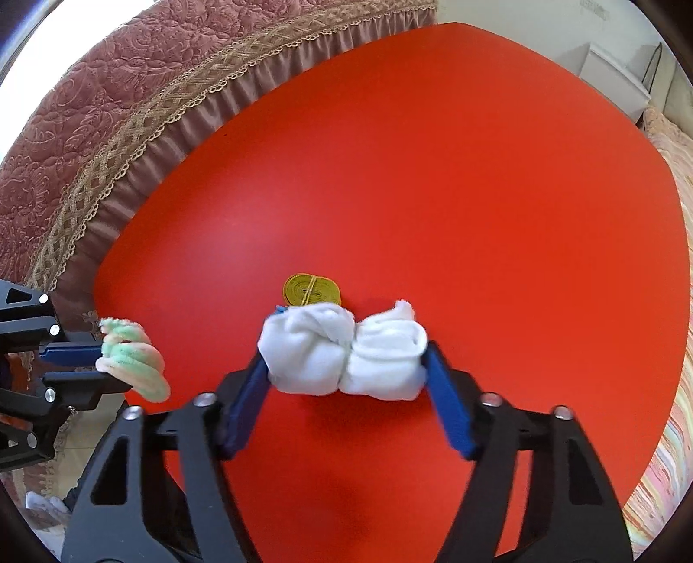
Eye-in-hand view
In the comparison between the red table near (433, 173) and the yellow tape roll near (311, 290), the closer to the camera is the yellow tape roll.
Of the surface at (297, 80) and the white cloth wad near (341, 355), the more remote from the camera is the surface at (297, 80).
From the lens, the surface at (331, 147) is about 18.3 cm away.
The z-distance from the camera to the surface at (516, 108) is 18.5 cm.
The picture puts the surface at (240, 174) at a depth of 18.7 cm.
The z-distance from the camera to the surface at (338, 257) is 15.1 cm.
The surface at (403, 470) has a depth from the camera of 10.8 cm.
